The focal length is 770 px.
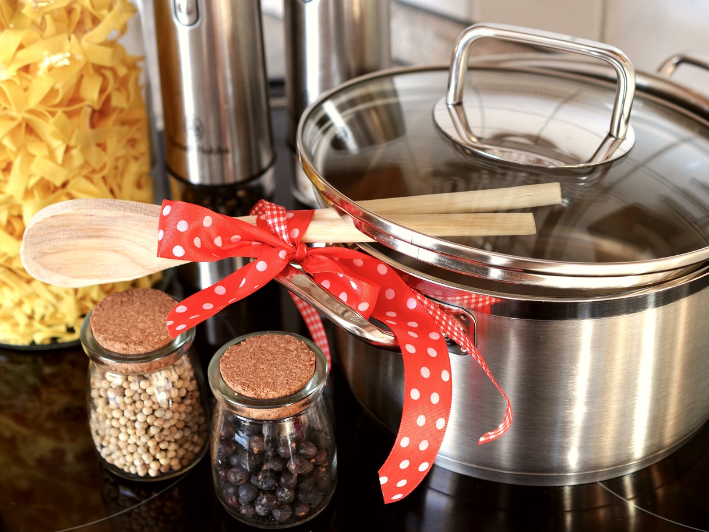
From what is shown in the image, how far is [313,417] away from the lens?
45 cm

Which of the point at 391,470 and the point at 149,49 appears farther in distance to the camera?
the point at 149,49

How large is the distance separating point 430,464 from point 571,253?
0.14 meters

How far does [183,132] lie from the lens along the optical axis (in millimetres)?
597

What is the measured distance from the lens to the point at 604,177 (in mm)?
461

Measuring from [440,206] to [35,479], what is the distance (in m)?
0.32

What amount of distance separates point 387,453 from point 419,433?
0.11 metres

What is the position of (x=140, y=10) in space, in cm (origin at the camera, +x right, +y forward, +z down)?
(-17, 60, -20)

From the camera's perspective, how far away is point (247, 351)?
448 mm

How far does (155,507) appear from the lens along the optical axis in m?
0.49

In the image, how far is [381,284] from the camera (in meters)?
0.43

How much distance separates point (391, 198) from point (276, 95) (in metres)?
0.47

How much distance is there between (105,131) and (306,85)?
0.19 meters

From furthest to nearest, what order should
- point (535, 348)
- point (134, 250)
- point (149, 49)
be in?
1. point (149, 49)
2. point (134, 250)
3. point (535, 348)

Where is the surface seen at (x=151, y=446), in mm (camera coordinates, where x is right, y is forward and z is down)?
(-127, 484, 113)

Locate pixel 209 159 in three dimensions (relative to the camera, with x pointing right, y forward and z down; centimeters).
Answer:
(-11, 60, -8)

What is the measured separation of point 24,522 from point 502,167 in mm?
364

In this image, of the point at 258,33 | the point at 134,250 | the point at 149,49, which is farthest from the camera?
the point at 149,49

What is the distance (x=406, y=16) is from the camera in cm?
93

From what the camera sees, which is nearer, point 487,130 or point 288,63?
point 487,130

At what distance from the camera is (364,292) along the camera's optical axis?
1.39 feet

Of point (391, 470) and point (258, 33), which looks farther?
point (258, 33)

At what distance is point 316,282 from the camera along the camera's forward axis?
0.45m
